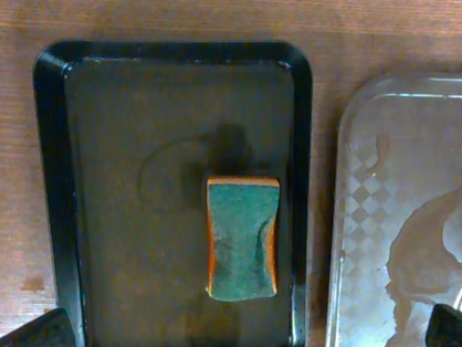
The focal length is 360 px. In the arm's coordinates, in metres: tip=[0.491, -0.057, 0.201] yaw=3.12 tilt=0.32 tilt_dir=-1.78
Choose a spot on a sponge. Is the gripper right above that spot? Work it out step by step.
Sponge: at (242, 237)
Spot straight below the gripper: (237, 211)
Offset right in the picture ~ 0.004 m
Offset up in the picture ~ -0.021 m
Picture right, in the arm's axes = (cos(yaw), sin(yaw)) = (cos(3.12), sin(3.12)) = (-1.000, 0.022)
Picture up, in the arm's axes = (-sin(yaw), cos(yaw)) = (-0.022, -1.000)
Move = offset right * picture right + offset up * picture up = 0.004 * (-1.000, 0.022) + (-0.021) * (-0.022, -1.000) = (-0.004, 0.021) m
Target = tip + move = (0.491, -0.057) + (-0.004, 0.021) = (0.487, -0.036) m
Distance to move = sqrt((-0.004)**2 + 0.021**2) = 0.021 m
Lined up (within 0.02 m)? 0.021 >= 0.02, so no
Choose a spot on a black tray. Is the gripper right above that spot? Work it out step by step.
Black tray: at (109, 166)
Spot straight below the gripper: (237, 211)
Offset right in the picture ~ -0.102 m
Offset up in the picture ~ 0.032 m
Picture right, in the arm's axes = (cos(yaw), sin(yaw)) = (cos(3.12), sin(3.12)) = (-1.000, 0.022)
Picture up, in the arm's axes = (-sin(yaw), cos(yaw)) = (-0.022, -1.000)
Move = offset right * picture right + offset up * picture up = -0.102 * (-1.000, 0.022) + 0.032 * (-0.022, -1.000) = (0.101, -0.034) m
Target = tip + move = (0.491, -0.057) + (0.101, -0.034) = (0.592, -0.091) m
Distance to move = sqrt(0.101**2 + (-0.034)**2) = 0.107 m
Lined up (within 0.02 m)? 0.107 >= 0.02, so no
